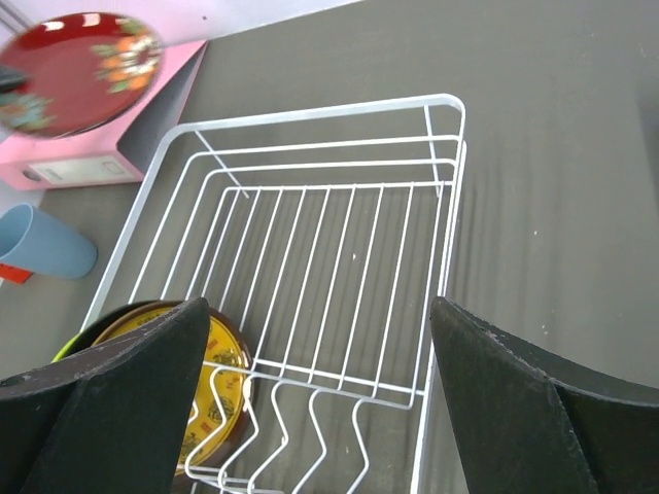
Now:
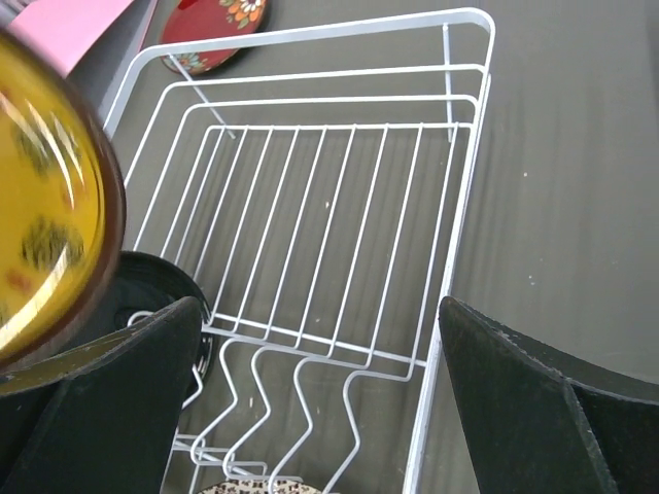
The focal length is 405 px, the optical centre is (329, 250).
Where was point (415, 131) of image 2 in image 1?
[407, 189]
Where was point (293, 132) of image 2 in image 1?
[301, 191]
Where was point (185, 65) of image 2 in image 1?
[208, 138]
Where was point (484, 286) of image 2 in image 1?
hidden
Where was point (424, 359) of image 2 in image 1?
[423, 388]
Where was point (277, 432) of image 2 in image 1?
[293, 462]
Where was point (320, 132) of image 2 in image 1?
[325, 191]
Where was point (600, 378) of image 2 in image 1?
on the gripper
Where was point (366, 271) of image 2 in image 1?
[369, 312]
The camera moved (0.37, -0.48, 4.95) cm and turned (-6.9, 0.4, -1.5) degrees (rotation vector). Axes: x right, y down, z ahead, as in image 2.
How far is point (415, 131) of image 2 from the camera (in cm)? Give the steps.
Match in image 1: (407, 189)
Lens distortion: small
Without the rotation = (407, 189) rotated by (6.9, -0.4, 1.5) degrees = (408, 140)
Shift in y = 140 − 131 = 9 px, too small to triangulate
Depth by eye ≈ 36.7 cm
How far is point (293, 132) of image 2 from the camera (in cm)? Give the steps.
Match in image 1: (301, 191)
Lens distortion: small
Without the rotation = (301, 191) rotated by (6.9, -0.4, 1.5) degrees = (300, 139)
Shift in x = 300 − 293 = 7 px, too small to triangulate
Depth by eye ≈ 41.8 cm
